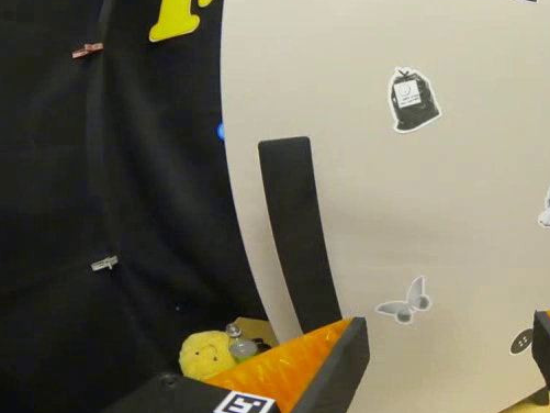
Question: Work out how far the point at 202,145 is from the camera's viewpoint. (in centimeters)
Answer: 85.6cm.

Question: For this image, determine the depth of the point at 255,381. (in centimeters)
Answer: 10.9cm.

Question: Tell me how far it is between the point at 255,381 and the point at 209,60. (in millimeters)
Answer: 850mm.

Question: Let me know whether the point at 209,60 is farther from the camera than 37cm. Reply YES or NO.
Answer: YES.

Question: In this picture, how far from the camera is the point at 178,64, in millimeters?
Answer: 840mm.

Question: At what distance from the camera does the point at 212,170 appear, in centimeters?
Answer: 86.1cm.

